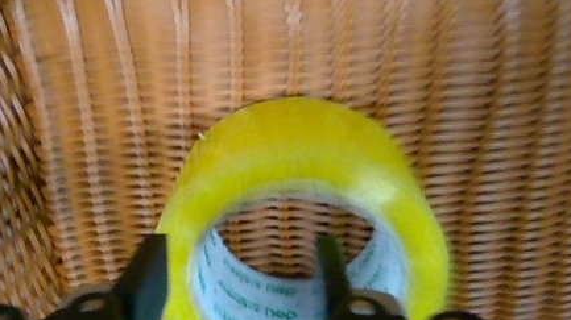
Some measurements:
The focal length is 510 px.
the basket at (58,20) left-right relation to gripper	Left.
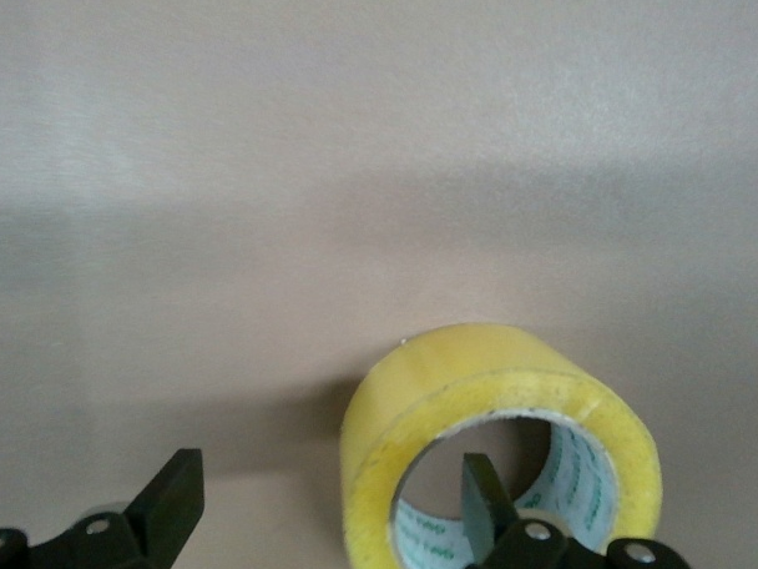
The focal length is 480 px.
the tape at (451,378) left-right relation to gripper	Right.
